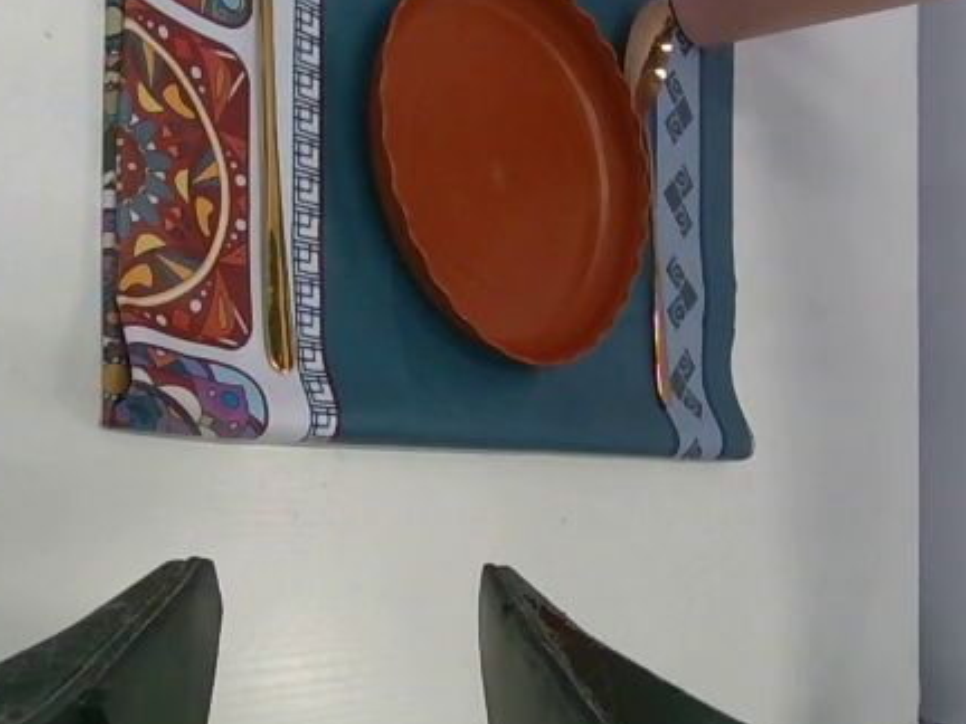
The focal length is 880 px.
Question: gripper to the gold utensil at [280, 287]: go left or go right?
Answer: Left.

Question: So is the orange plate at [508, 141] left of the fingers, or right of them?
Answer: Right.

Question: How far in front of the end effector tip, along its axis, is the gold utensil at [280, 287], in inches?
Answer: 7 inches.

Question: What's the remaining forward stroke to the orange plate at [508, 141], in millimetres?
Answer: 287 millimetres.

